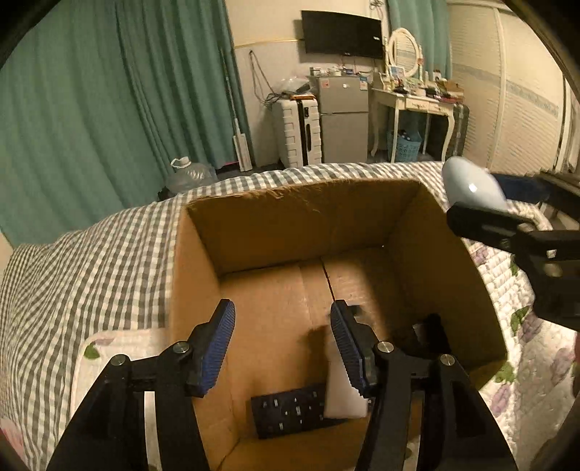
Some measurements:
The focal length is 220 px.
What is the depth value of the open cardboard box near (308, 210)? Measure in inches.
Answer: The depth is 7.5 inches.
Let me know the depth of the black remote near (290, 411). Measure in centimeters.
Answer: It's roughly 15.1 centimeters from the lens.
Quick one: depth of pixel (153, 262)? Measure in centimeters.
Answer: Depth: 27.7 centimeters.
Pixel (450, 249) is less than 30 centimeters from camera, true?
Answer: yep
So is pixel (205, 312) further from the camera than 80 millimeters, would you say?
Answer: yep
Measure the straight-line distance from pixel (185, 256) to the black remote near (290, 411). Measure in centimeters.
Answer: Approximately 15.1 centimeters.
